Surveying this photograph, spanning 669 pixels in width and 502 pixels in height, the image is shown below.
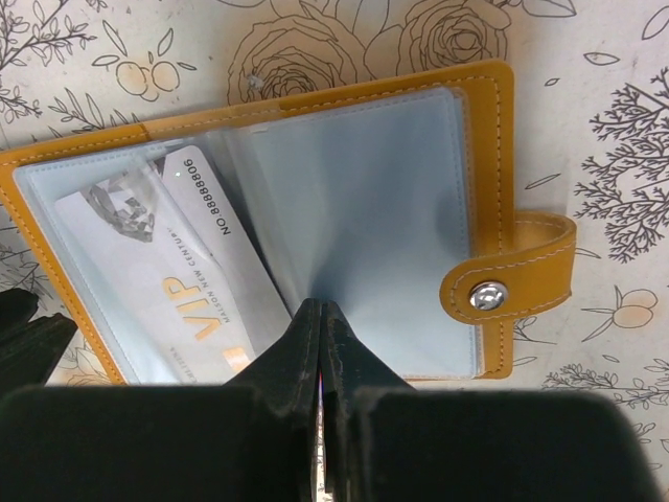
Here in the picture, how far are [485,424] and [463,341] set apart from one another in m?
0.121

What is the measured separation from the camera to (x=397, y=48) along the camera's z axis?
11.3 cm

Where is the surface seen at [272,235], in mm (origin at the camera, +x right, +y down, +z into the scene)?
(-19, -5, 136)

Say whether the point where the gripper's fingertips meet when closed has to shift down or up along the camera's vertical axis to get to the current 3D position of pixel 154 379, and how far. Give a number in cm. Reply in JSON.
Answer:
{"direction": "down", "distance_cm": 2.9}

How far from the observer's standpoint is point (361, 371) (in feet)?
0.289

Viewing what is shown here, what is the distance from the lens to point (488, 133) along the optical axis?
115 millimetres

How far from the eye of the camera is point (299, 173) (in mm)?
125

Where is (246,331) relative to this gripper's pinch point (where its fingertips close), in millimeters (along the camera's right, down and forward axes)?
(-26, 7, 5)

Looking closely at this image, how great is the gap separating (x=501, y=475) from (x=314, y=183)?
0.103 meters

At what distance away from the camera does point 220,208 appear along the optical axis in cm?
13.2

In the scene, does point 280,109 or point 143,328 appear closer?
point 280,109

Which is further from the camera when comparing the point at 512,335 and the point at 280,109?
the point at 512,335

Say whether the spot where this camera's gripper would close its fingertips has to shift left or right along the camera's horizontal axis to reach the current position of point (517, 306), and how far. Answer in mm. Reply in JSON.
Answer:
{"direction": "right", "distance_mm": 52}

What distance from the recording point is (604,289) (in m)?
0.138

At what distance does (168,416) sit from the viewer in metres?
0.032

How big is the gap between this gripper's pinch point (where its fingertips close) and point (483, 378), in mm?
62

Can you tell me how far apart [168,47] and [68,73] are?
0.034 meters

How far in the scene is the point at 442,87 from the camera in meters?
0.112

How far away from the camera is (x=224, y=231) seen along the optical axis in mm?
136

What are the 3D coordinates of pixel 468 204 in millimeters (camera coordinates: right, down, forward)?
(36, -12, 123)

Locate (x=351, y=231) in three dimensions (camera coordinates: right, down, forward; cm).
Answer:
(0.5, -0.6, 13.1)

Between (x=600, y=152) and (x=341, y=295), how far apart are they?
8.2cm

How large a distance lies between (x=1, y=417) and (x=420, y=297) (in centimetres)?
11.9

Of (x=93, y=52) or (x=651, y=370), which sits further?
(x=651, y=370)
